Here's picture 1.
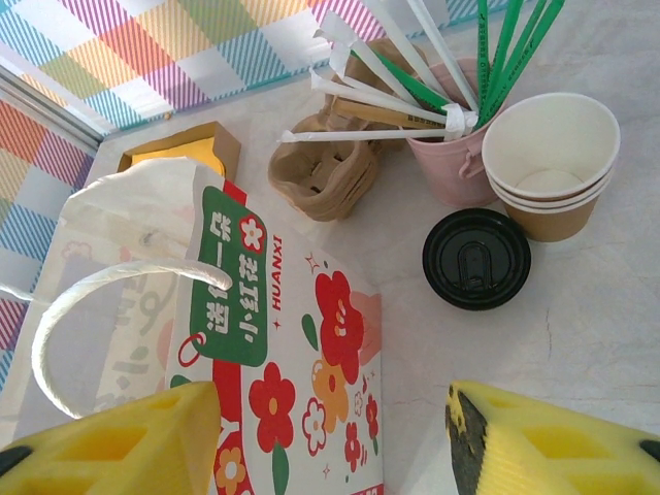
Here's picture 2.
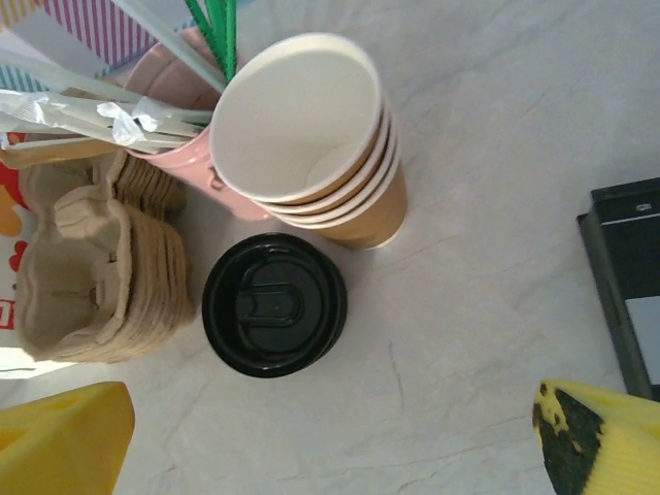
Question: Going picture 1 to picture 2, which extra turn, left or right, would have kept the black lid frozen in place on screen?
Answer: left

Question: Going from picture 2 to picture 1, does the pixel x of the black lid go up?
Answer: yes

